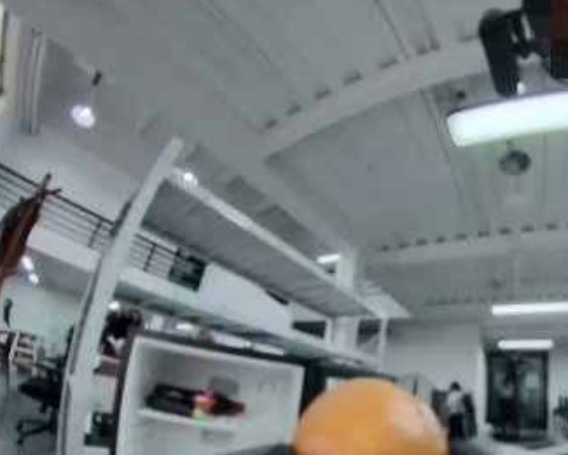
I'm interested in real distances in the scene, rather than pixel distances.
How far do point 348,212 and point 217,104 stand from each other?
1533 mm

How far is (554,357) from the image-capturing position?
2969 millimetres

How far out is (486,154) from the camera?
1.61m

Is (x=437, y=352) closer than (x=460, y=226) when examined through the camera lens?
No

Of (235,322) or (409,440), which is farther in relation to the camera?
(235,322)

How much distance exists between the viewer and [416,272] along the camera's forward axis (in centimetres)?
329.6

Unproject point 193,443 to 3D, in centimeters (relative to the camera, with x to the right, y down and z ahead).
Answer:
(-29.4, 55.1, 58.1)

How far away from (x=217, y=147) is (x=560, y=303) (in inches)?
161.41

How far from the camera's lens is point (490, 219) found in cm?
206.9

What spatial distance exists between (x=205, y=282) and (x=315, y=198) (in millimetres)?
4850

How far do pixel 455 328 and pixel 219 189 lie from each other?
517.8cm

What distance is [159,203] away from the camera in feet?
4.25

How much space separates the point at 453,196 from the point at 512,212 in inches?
22.33

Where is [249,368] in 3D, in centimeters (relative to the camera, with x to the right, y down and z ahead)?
(-11.9, 38.9, 69.9)

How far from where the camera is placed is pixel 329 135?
2.03m

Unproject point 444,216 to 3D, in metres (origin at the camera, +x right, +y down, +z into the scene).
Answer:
(1.507, -0.189, 2.283)

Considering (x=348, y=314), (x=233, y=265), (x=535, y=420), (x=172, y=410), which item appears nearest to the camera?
(x=172, y=410)

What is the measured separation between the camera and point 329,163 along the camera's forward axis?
226.1 centimetres

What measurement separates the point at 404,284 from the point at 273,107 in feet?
10.08

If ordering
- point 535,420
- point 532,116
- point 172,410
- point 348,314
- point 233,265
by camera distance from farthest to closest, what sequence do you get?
point 535,420, point 348,314, point 233,265, point 532,116, point 172,410

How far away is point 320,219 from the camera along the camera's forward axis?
250.0 cm

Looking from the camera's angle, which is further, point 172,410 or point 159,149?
point 159,149

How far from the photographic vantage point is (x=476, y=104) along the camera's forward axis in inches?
44.74
